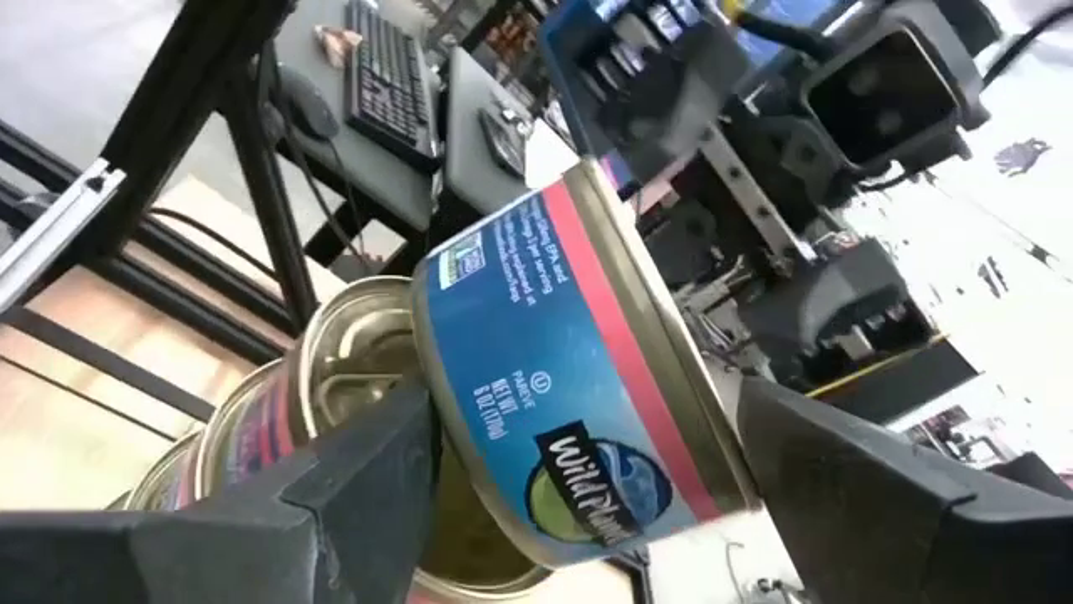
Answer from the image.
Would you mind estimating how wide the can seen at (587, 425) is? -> 44 millimeters
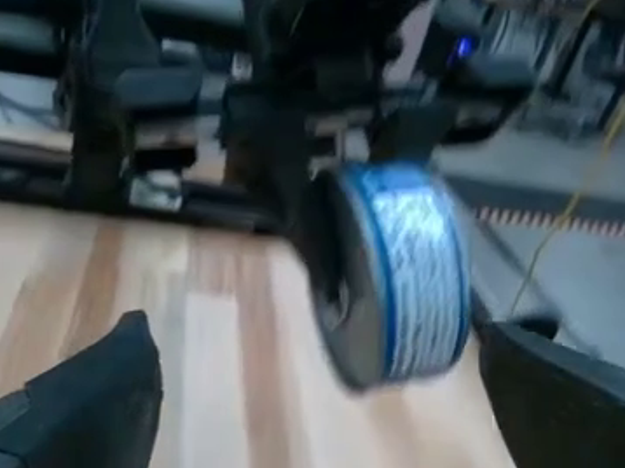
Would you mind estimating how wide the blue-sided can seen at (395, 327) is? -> 40 millimeters
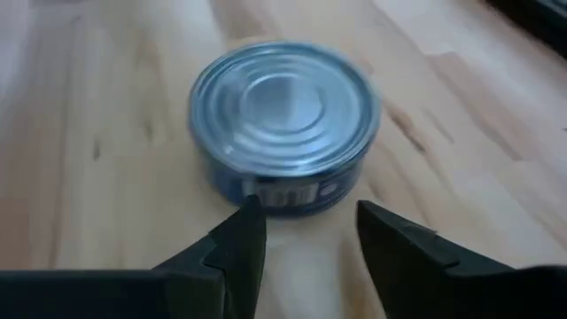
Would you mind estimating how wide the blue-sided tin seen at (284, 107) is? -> 73 millimeters
